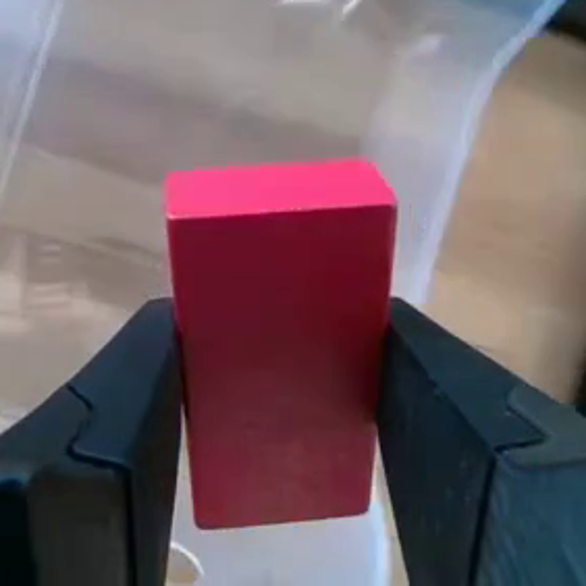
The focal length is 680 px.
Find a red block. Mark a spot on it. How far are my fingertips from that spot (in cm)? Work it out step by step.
Where the fingertips would meet: at (272, 329), depth: about 10.9 cm
Red block: at (279, 229), depth: about 8.6 cm
Ahead = object depth - fingertip depth = 8.6 - 10.9 = -2.3 cm
Right of the fingertips: about -0.1 cm
Down from the fingertips: about -1.7 cm
Total distance = sqrt(ahead^2 + right^2 + down^2) = sqrt((-2.3)^2 + (-0.1)^2 + (-1.7)^2) = 2.9 cm
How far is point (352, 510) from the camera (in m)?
0.106
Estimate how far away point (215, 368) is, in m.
0.094
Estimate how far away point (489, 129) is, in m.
0.251
